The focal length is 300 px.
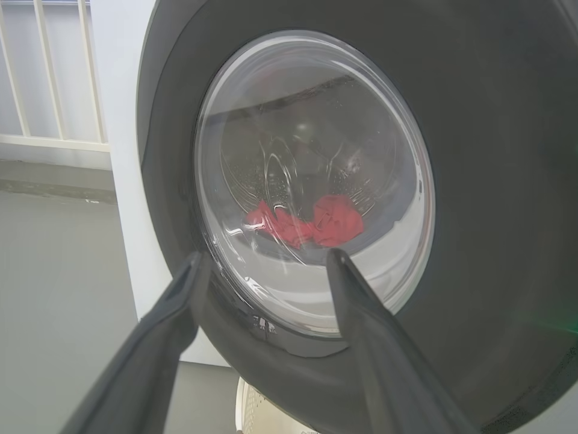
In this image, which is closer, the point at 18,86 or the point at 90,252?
the point at 90,252

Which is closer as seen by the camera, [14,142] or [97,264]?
[97,264]

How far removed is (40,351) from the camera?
61.0 cm

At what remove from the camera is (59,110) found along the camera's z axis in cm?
123.2

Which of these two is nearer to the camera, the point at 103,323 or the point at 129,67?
the point at 129,67

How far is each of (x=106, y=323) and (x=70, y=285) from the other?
22.4cm

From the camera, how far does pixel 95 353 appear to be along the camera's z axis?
0.628 metres

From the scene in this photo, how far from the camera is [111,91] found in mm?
389

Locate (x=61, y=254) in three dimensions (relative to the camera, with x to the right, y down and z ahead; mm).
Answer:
(-782, 127, 938)

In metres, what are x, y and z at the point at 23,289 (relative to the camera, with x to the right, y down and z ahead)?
(-0.775, 0.209, 0.773)

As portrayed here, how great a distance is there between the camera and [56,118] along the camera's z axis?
1.247 m

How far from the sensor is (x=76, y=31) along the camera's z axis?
3.657ft

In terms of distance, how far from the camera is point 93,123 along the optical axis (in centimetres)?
127.5

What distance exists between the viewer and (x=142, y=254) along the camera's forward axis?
500 millimetres

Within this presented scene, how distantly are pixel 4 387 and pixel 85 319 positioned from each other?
0.694ft

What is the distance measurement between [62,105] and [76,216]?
19.98 inches

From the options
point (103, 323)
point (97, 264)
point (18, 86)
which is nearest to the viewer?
point (103, 323)

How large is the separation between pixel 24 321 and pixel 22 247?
0.411 metres

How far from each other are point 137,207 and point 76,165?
4.211 ft

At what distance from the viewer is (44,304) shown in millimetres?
736

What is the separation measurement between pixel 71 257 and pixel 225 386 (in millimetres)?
721

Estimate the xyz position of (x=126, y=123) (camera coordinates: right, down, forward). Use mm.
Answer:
(-232, -133, 407)

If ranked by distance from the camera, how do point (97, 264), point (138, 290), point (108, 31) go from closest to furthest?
point (108, 31) < point (138, 290) < point (97, 264)
